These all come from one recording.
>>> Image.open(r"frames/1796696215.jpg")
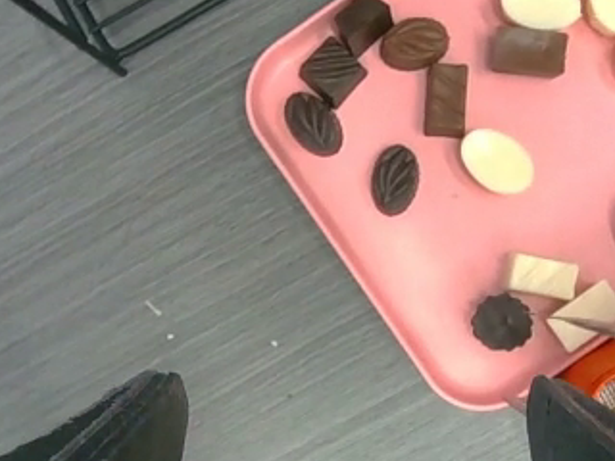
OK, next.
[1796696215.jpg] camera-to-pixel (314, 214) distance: 39 cm
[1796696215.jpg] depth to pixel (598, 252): 38 cm
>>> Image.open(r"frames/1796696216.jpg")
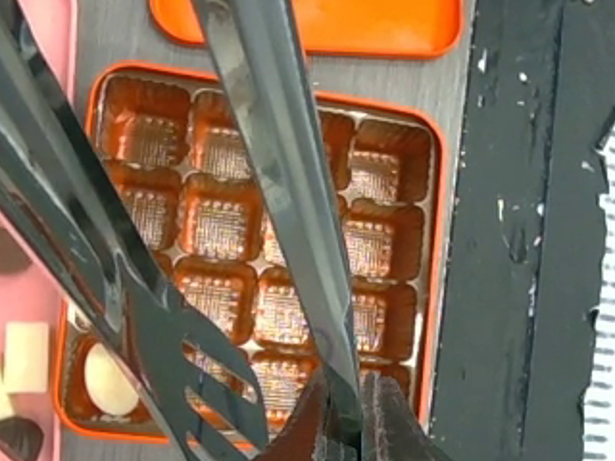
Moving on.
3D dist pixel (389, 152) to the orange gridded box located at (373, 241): 5 cm
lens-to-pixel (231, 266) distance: 42 cm
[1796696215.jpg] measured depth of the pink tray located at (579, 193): 38 cm
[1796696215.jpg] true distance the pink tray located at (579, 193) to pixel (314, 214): 14 cm
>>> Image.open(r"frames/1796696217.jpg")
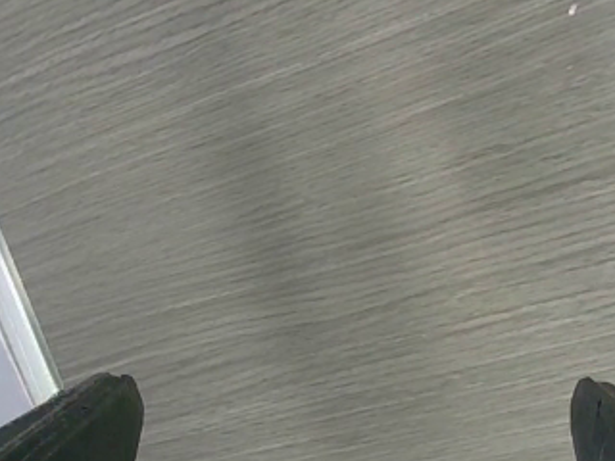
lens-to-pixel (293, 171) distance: 30 cm
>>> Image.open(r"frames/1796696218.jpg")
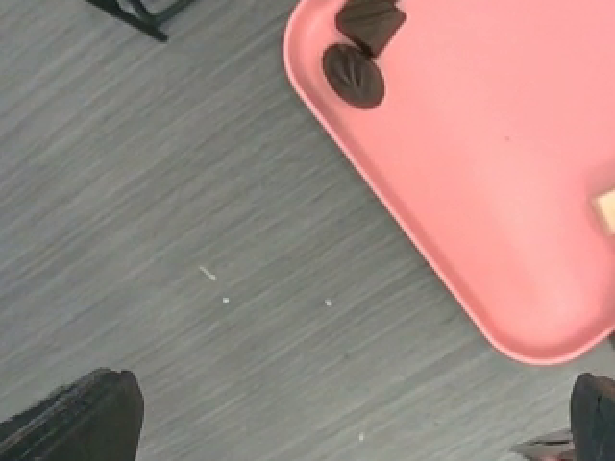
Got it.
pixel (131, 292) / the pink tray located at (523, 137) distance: 22 cm
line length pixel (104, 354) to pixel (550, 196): 25 cm
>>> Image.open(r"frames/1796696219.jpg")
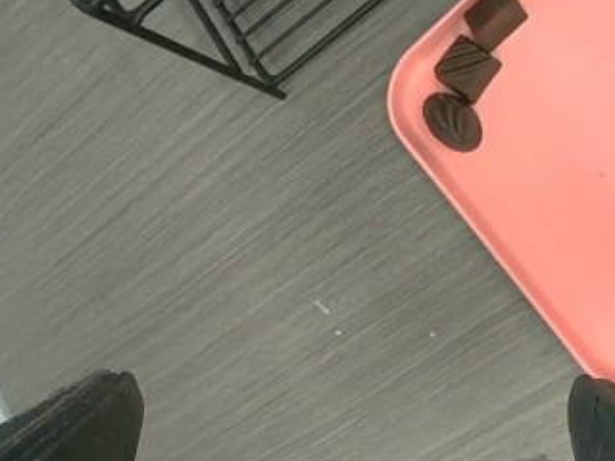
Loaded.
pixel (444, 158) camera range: 40 cm
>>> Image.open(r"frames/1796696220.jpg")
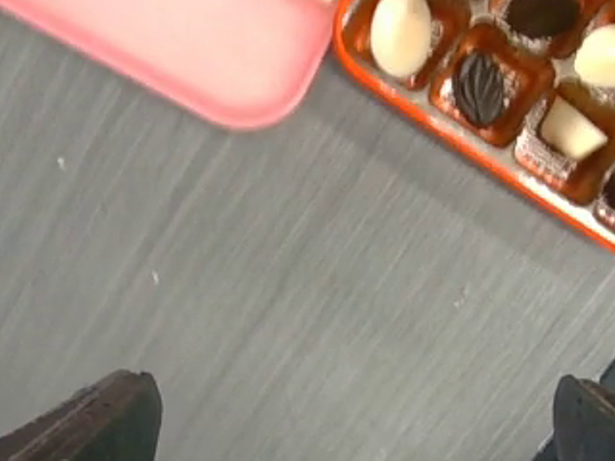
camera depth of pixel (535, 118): 34 cm
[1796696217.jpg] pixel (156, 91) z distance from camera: 32 cm
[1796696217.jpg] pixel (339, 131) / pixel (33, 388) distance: 21 cm
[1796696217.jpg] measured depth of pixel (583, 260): 26 cm
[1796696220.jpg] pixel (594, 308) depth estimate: 37 cm
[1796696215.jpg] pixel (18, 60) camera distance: 42 cm
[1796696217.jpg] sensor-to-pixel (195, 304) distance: 33 cm
